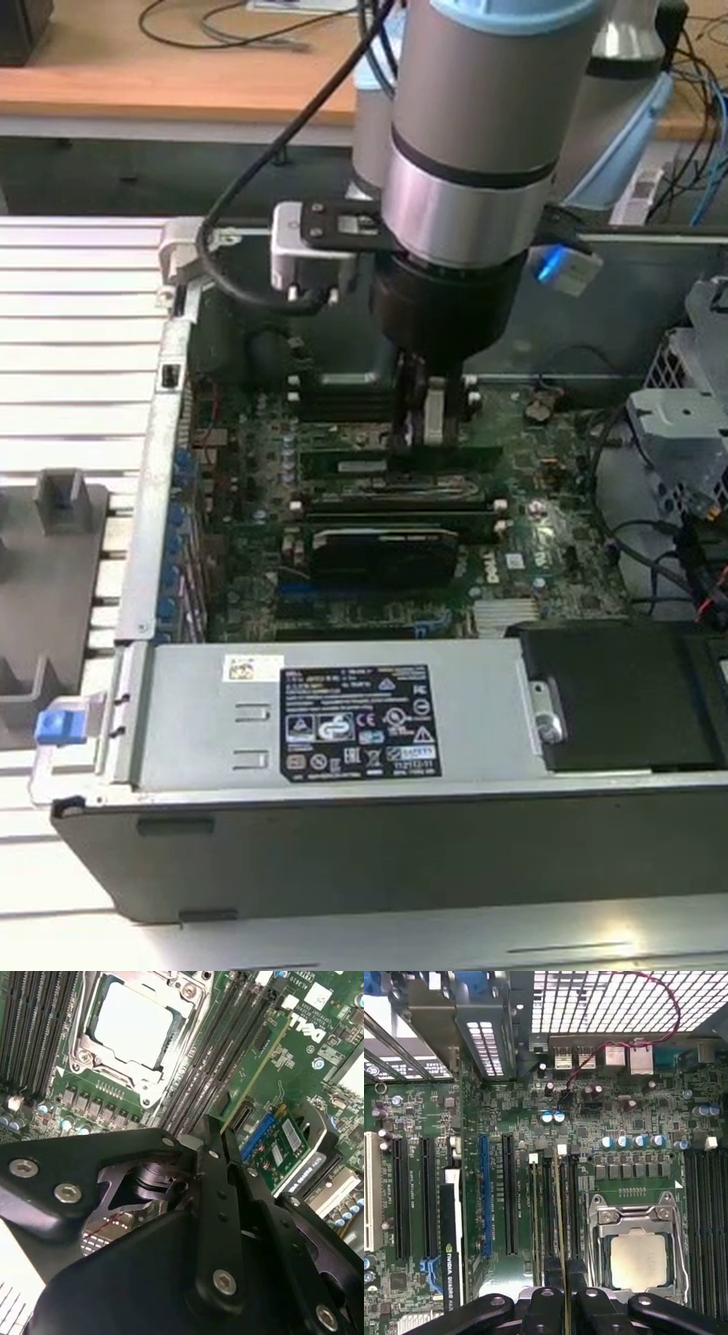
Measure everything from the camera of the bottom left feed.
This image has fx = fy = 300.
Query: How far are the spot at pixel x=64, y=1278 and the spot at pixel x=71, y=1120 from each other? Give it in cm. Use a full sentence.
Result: The Euclidean distance from the spot at pixel x=64, y=1278 to the spot at pixel x=71, y=1120 measures 20 centimeters.
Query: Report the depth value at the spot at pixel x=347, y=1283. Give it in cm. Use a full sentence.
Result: Seen from the camera, the spot at pixel x=347, y=1283 lies at a depth of 9 centimeters.
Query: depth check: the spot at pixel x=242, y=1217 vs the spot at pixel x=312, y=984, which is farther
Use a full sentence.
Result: In terms of distance to the camera, between the spot at pixel x=242, y=1217 and the spot at pixel x=312, y=984 the larger belongs to the spot at pixel x=312, y=984.
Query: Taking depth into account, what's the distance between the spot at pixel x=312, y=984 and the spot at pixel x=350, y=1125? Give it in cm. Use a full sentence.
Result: A string stretched from the spot at pixel x=312, y=984 to the spot at pixel x=350, y=1125 would measure 10 centimeters.
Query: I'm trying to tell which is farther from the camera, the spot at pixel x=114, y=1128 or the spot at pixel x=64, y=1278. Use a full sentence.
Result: Between the spot at pixel x=114, y=1128 and the spot at pixel x=64, y=1278, the greater distance from the camera belongs to the spot at pixel x=114, y=1128.
